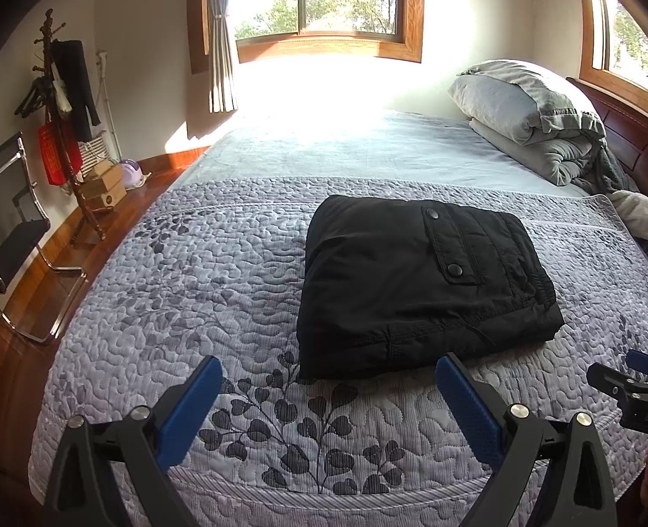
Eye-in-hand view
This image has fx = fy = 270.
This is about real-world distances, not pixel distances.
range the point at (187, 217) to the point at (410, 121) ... 1.075 m
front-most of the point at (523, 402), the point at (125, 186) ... the point at (523, 402)
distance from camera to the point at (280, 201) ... 0.523 m
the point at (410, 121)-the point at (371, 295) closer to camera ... the point at (371, 295)
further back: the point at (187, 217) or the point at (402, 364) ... the point at (187, 217)
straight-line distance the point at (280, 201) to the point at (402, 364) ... 0.408 m
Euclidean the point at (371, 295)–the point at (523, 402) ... 0.226 m
